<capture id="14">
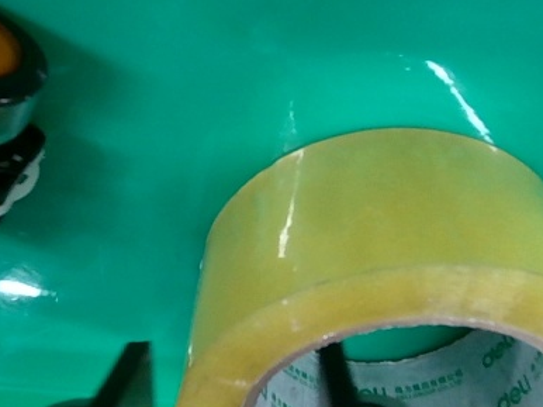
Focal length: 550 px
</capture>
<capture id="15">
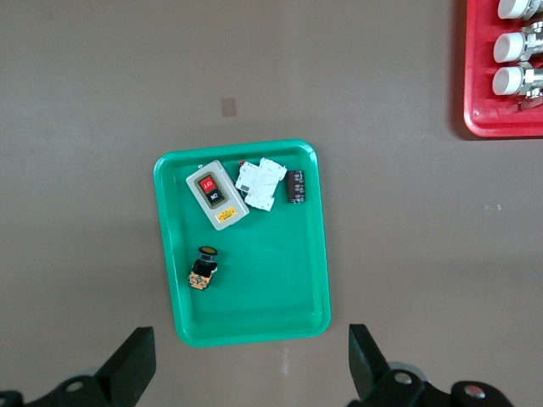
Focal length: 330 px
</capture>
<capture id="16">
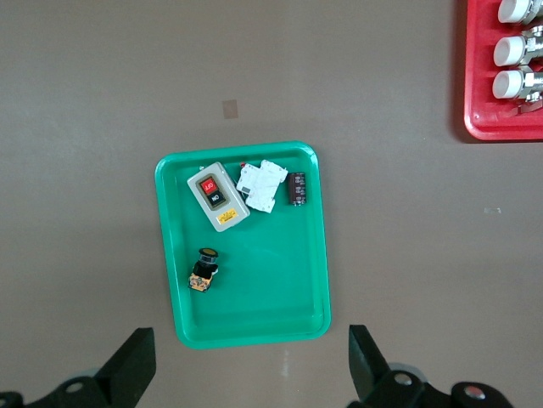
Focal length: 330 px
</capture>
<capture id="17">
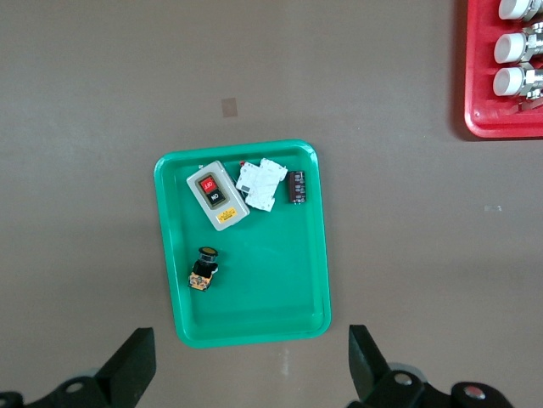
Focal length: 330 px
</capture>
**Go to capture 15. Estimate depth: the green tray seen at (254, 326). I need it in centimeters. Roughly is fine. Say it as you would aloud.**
Fifty-seven centimetres

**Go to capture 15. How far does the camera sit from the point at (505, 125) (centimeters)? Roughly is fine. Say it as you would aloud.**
Fifty-three centimetres

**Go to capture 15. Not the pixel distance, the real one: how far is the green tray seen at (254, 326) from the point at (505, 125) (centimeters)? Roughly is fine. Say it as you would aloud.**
Fifty-three centimetres

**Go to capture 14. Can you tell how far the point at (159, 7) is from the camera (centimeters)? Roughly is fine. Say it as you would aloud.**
Eleven centimetres

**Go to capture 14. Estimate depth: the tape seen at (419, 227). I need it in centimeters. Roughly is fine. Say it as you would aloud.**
Eleven centimetres

